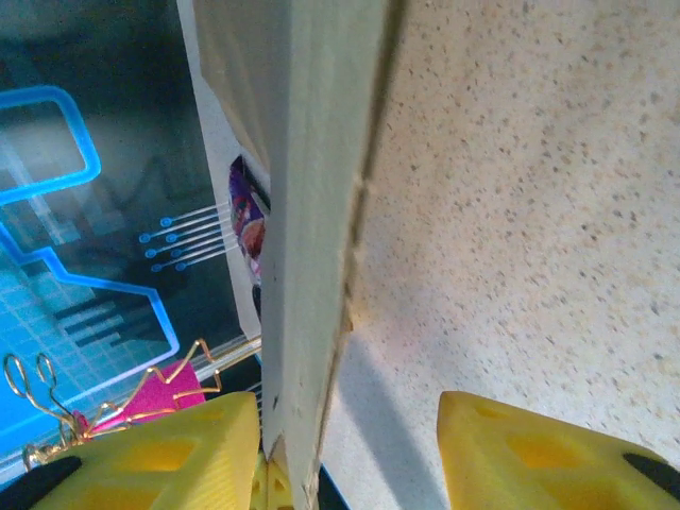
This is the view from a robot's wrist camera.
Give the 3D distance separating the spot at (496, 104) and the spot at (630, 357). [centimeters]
11.8 centimetres
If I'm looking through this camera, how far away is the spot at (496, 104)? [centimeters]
17.6 centimetres
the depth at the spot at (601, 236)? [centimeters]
15.9 centimetres
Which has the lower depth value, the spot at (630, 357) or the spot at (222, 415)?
the spot at (222, 415)
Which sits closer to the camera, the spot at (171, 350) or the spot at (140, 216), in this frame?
the spot at (140, 216)
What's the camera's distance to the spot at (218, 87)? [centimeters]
43.6 centimetres
